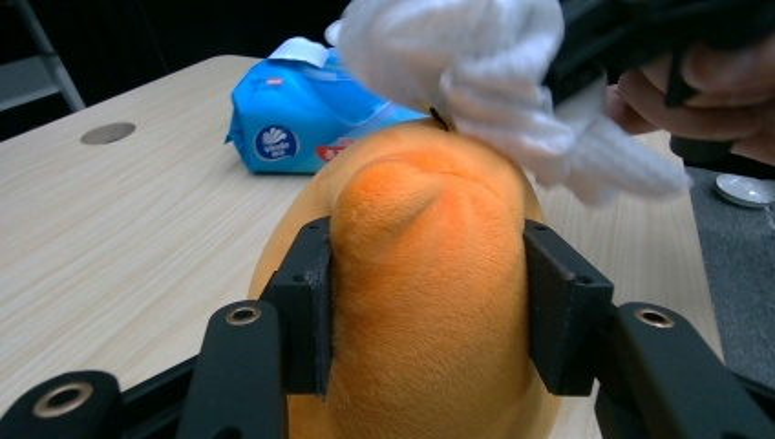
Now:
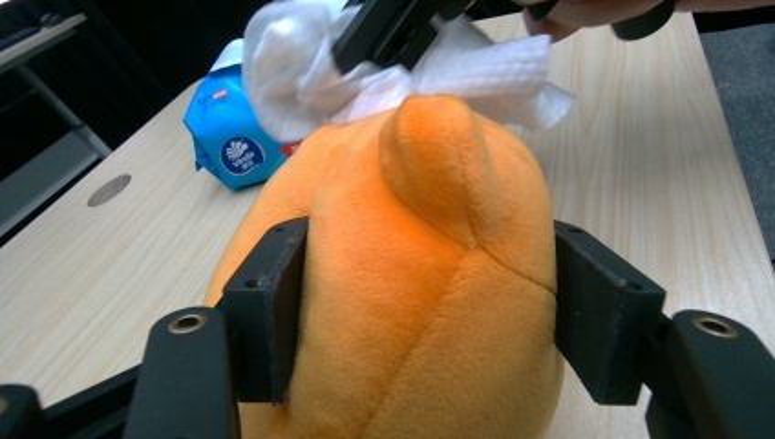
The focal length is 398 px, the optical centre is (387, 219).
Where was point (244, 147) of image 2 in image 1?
[282, 136]
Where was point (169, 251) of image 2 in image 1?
[174, 211]
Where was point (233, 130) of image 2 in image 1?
[277, 118]
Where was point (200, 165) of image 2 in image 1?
[229, 139]
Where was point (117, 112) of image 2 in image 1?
[97, 54]
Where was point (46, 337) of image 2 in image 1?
[20, 262]
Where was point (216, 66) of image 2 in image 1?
[276, 55]
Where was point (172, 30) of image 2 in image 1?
out of view
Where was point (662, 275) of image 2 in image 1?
hidden
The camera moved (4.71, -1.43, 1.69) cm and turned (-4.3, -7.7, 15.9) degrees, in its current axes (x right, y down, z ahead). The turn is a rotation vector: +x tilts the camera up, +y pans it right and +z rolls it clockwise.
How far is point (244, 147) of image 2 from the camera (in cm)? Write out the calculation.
Same point in image 1: (282, 136)
Lens distortion: small
Without the rotation = (282, 136) rotated by (4.3, 7.7, -15.9) degrees = (313, 132)
Parallax in x = 313 − 244 = 69 px
Pixels from centre = 313 − 387 = -74 px
Depth = (focal length × move right − pixels from centre × move ahead) ÷ parallax = (398 × 4.71 − (-74) × 1.69) ÷ 69 = (1874.58 − (-125.06)) ÷ 69 = 1999.64 ÷ 69 = 29.0 cm
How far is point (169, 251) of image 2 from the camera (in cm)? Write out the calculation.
Same point in image 1: (174, 211)
Lens distortion: small
Without the rotation = (174, 211) rotated by (4.3, 7.7, -15.9) degrees = (240, 231)
Parallax in x = 240 − 169 = 71 px
Pixels from centre = 240 − 387 = -147 px
Depth = (focal length × move right − pixels from centre × move ahead) ÷ parallax = (398 × 4.71 − (-147) × 1.69) ÷ 71 = (1874.58 − (-248.43)) ÷ 71 = 2123.01 ÷ 71 = 29.9 cm
